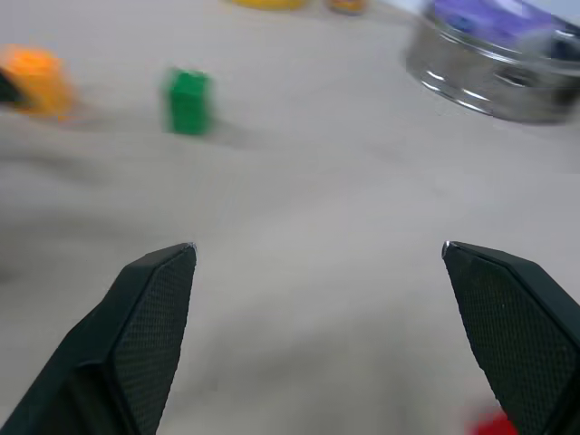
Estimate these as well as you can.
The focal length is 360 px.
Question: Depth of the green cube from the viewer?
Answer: Looks like 25.9 centimeters.

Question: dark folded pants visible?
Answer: no

